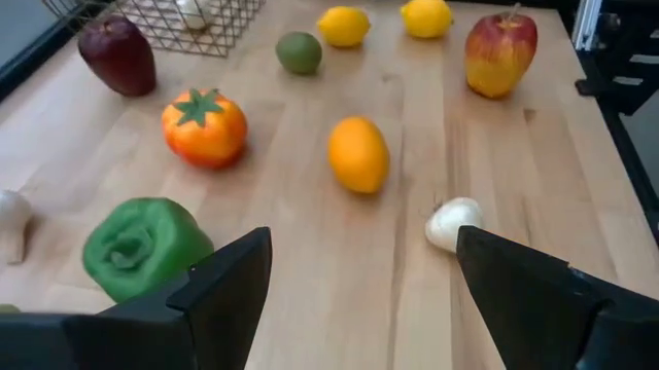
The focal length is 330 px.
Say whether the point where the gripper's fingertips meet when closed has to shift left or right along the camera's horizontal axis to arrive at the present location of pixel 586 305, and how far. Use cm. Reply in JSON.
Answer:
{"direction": "right", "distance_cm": 3.5}

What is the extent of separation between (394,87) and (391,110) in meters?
0.042

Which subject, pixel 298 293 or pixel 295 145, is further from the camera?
pixel 295 145

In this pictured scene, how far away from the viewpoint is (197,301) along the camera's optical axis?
0.063m

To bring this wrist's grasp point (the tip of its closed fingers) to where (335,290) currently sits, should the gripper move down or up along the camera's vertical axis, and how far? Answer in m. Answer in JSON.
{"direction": "down", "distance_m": 0.064}

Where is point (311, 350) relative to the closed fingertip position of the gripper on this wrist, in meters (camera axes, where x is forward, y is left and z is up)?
(0.137, 0.026, -0.102)

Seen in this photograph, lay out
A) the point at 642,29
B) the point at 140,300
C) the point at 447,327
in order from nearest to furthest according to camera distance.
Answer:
the point at 140,300, the point at 447,327, the point at 642,29

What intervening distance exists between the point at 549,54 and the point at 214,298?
54.2 cm

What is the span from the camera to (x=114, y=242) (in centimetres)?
21.6

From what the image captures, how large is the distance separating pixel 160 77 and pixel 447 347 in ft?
1.467

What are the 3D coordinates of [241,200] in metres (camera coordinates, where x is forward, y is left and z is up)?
(0.323, 0.088, -0.012)

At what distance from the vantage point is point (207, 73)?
1.428ft

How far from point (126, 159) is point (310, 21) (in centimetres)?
32.9

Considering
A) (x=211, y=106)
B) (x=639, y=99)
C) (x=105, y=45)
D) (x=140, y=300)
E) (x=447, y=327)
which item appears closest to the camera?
(x=140, y=300)

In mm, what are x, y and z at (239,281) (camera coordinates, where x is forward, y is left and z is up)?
(82, 23, -23)

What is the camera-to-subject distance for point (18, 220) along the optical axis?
0.945 feet

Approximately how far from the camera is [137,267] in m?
0.209

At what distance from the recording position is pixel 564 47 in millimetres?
463

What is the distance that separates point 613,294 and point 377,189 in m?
0.243

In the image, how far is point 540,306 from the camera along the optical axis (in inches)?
2.72

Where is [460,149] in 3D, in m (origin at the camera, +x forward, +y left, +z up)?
(0.358, -0.138, 0.042)

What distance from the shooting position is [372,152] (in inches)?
11.61

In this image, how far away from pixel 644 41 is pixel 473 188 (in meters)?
0.361

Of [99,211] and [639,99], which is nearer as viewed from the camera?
[99,211]

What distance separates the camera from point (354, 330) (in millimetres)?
255

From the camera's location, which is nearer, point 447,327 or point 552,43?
point 447,327

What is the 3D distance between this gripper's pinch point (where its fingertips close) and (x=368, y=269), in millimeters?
181
